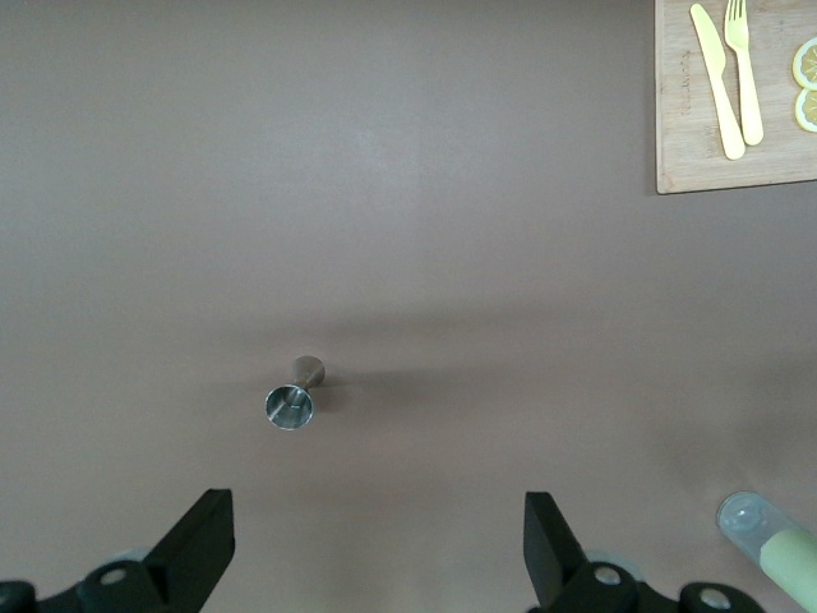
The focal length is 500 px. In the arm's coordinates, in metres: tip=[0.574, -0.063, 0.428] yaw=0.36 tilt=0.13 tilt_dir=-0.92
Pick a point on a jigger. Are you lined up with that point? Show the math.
Jigger: at (290, 408)
Spot straight below the gripper: (390, 286)
Error right in the image ≈ -0.106 m
Error up in the image ≈ -0.108 m
Image right, in the arm's axes = (cos(yaw), sin(yaw)) = (cos(0.36), sin(0.36)) = (0.936, 0.352)
Image up, in the arm's axes = (-sin(yaw), cos(yaw)) = (-0.352, 0.936)
Move = error right · image right + error up · image up = -0.106 · (0.936, 0.352) + (-0.108) · (-0.352, 0.936) = (-0.061, -0.138) m
Goal = tip + move = (0.574, -0.063) + (-0.061, -0.138) = (0.513, -0.201) m
Distance to move = √((-0.061)² + (-0.138)²) = 0.151 m
Lined up (within 0.02 m)? 0.151 ≥ 0.02, so no
